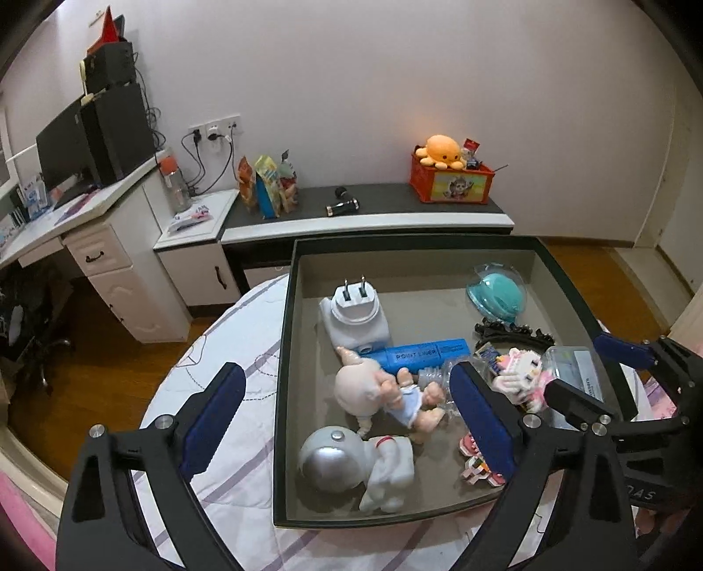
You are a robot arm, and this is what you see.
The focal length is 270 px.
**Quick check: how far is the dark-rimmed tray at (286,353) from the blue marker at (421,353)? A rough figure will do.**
Approximately 0.11m.

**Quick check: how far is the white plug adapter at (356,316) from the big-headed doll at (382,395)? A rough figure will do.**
Approximately 0.06m.

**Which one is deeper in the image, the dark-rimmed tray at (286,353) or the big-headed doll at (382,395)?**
The farther one is the dark-rimmed tray.

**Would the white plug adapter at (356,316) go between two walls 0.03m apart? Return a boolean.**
false

